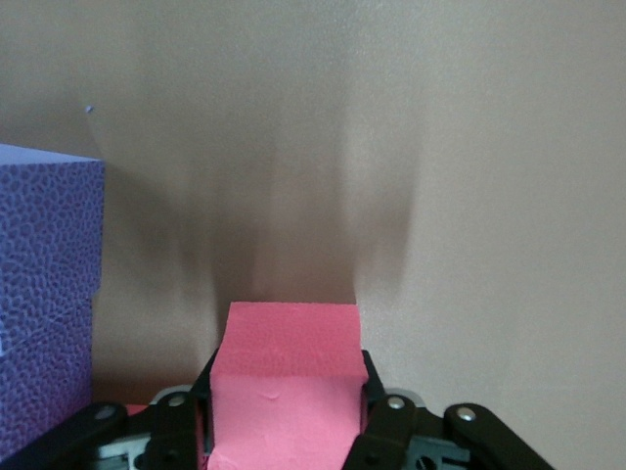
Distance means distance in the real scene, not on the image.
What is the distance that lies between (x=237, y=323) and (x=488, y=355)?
0.124 m

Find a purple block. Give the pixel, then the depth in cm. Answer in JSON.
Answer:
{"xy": [44, 294], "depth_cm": 13.5}

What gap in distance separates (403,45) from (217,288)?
0.431 ft

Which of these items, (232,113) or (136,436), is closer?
(136,436)

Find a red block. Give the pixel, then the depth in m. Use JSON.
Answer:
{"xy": [284, 377], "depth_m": 0.125}

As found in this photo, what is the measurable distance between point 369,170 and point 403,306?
0.066 m

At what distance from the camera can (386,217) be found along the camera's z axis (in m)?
0.169

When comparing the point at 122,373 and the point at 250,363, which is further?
the point at 122,373

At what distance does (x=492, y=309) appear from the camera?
18.0 centimetres

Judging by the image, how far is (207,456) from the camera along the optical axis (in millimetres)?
129

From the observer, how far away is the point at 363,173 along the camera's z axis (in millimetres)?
164

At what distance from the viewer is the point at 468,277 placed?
0.176m

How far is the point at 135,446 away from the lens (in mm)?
103

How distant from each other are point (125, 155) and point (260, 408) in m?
0.116

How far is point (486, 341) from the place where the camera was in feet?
0.603

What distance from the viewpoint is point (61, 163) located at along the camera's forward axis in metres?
0.133

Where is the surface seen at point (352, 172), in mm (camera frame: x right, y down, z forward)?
(16, -29, 164)

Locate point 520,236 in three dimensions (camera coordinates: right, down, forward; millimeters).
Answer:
(94, -1, 173)

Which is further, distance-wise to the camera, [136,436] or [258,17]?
[258,17]
